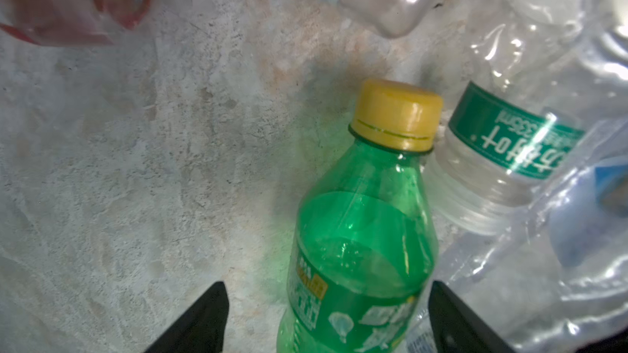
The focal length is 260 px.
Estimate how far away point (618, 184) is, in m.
0.12
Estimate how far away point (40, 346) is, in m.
0.23
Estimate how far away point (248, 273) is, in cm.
17.3
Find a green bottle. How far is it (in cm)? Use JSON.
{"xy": [361, 248], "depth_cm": 9.0}
